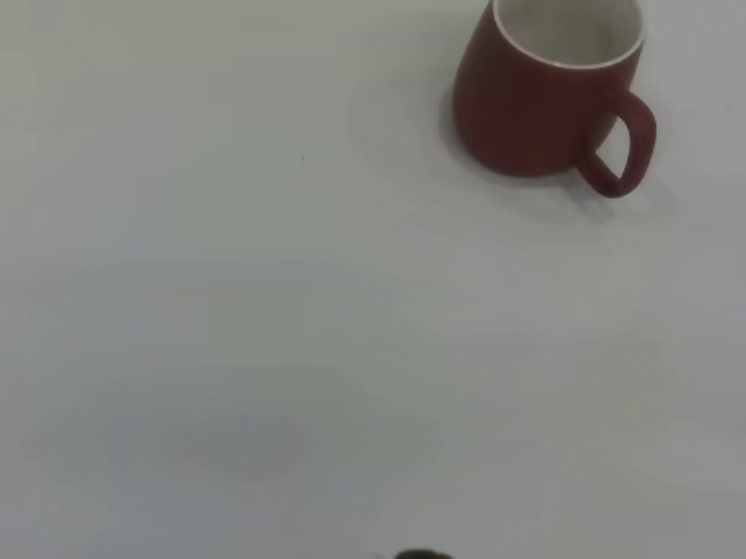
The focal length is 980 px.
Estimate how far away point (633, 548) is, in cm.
48.8
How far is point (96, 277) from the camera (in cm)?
54.0
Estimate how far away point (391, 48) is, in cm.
61.5
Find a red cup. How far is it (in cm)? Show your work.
Location: (548, 64)
Edge pixels: (453, 99), (639, 99)
Size in the image = 639 - 453 = 186 px
Physical size ~ 10.1 cm
Distance from the camera = focal length * physical size / size in the image = 980 * 10.1 / 186 = 53.2 cm
